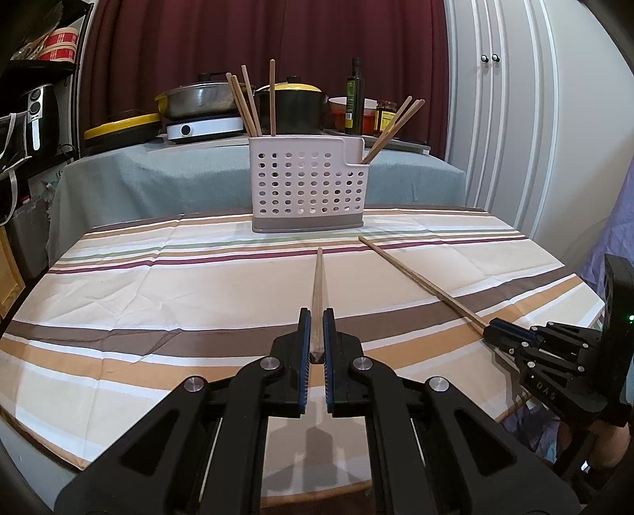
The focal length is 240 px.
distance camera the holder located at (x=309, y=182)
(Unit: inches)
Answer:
14 inches
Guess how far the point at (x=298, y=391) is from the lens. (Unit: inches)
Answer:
3 inches
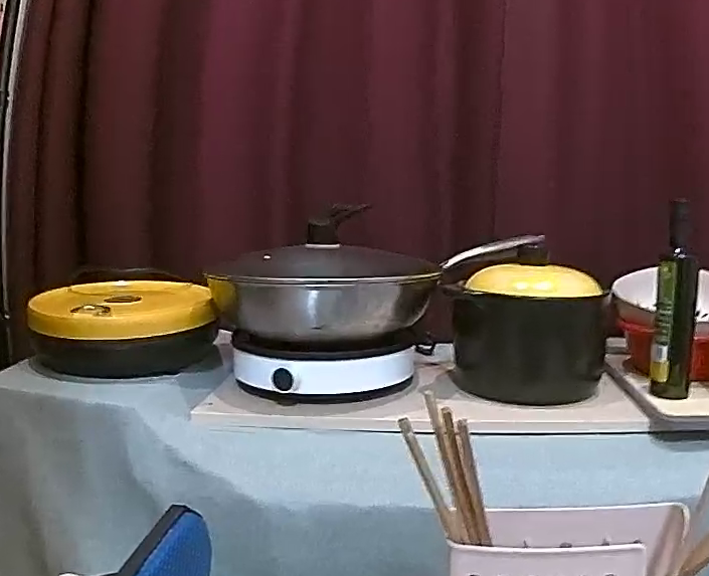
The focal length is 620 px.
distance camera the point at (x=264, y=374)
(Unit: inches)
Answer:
30 inches
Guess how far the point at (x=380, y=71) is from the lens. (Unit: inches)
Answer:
44 inches
